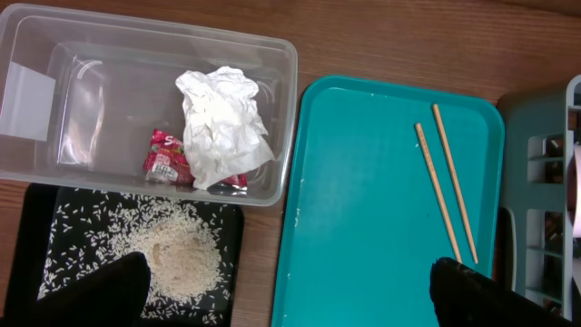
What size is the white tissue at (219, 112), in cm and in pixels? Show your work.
Actual span ≈ 13.8 cm
Edge pixels: (211, 72), (233, 174)
Span in the image = √((233 - 211)² + (174 - 72)²) = 104 px
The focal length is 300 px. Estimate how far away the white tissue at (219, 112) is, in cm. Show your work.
Depth = focal length · actual span / span in the image = 300 · 13.8 / 104 = 39.8 cm
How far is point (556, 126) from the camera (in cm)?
35.6
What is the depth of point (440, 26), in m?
0.451
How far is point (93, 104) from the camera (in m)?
0.403
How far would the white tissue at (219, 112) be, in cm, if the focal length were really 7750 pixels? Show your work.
Depth = focal length · actual span / span in the image = 7750 · 13.8 / 104 = 1028.4 cm
